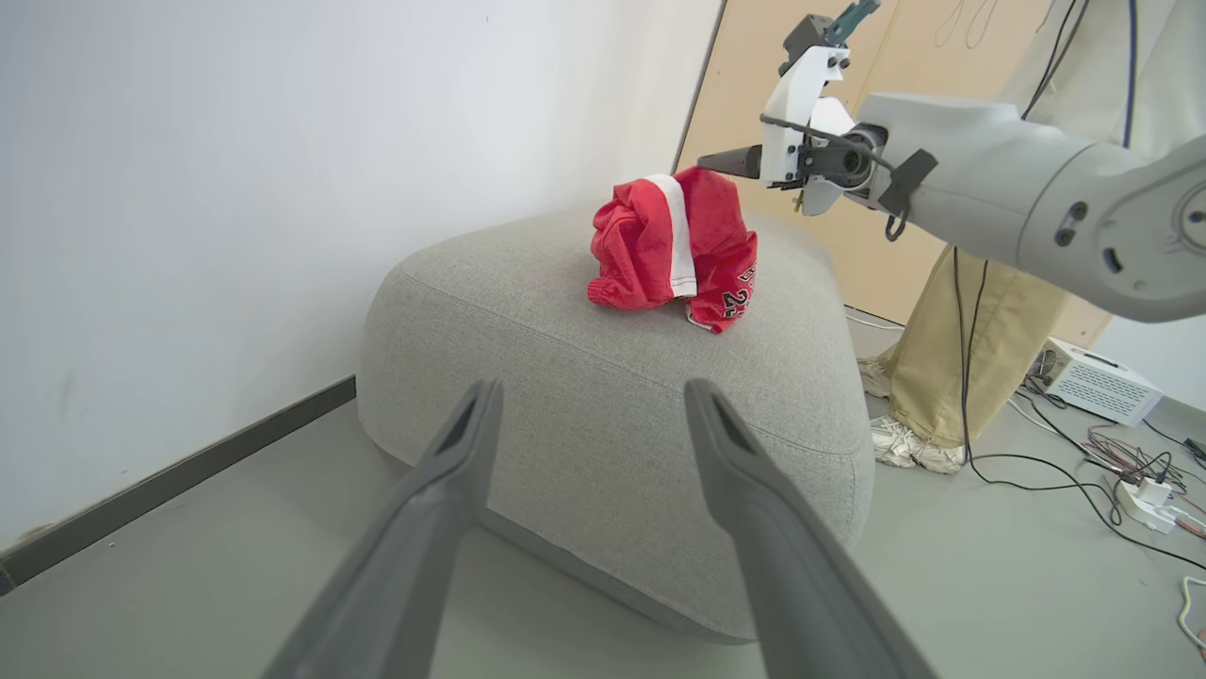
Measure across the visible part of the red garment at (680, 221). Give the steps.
Physical size ≈ 12.7 cm
Opposite edges: (661, 305), (694, 167)
Size in pixels = √((694 - 661)² + (305 - 167)²) = 142 px
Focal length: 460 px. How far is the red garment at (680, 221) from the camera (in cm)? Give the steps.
Depth = focal length × physical size / size in pixels = 460 × 12.7 / 142 = 41.1 cm
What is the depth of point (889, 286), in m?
1.970
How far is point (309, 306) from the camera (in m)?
0.651
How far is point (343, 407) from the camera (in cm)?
79.0
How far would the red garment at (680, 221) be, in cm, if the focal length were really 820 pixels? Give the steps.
Depth = focal length × physical size / size in pixels = 820 × 12.7 / 142 = 73.3 cm
